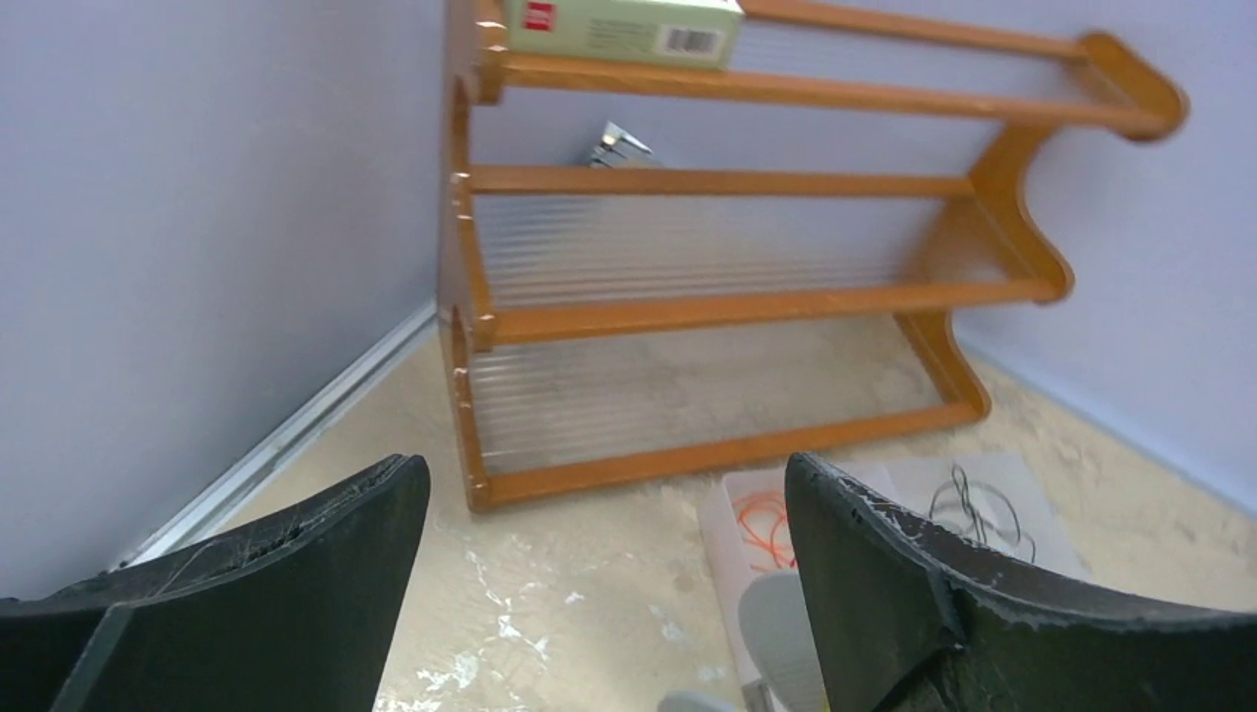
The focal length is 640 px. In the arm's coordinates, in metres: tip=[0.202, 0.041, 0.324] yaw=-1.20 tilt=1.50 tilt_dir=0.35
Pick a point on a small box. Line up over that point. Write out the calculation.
Small box: at (678, 33)
Where the gripper would land: (490, 708)
Gap right in the picture ≈ 0.027 m
Gap up in the picture ≈ 0.233 m
Picture right, in the arm's axes = (cos(yaw), sin(yaw)) = (cos(-1.20), sin(-1.20)) = (0.362, -0.932)
Picture up, in the arm's axes = (-sin(yaw), cos(yaw)) = (0.932, 0.362)
Move = gap right * picture right + gap up * picture up = 0.027 * (0.362, -0.932) + 0.233 * (0.932, 0.362) = (0.227, 0.059) m
Goal = tip + move = (0.202, 0.041) + (0.227, 0.059) = (0.429, 0.100) m
Length of the move = sqrt(0.227^2 + 0.059^2) = 0.235 m
Lined up before moving (within 0.02 m)? 0.235 >= 0.02, so no
